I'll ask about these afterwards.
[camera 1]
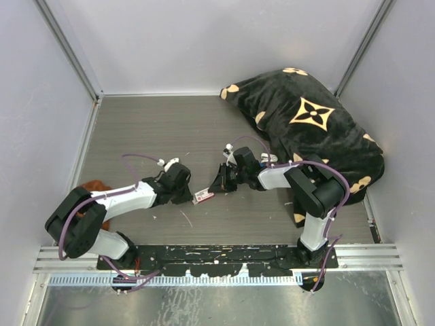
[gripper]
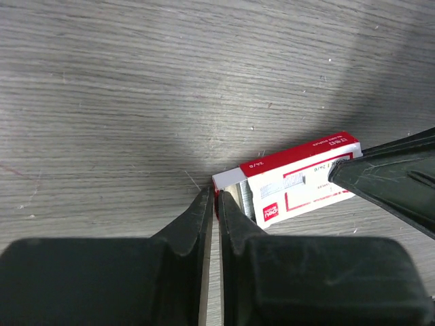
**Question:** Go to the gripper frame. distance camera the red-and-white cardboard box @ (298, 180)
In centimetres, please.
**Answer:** ~14.8cm

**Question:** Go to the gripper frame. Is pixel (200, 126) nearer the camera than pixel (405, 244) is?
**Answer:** Yes

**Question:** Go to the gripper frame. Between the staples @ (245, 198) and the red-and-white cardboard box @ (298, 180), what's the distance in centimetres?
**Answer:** ~3.2cm

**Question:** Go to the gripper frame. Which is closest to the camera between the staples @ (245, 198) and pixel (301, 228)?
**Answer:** The staples @ (245, 198)

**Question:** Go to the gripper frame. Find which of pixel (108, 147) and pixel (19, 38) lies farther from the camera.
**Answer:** Pixel (108, 147)

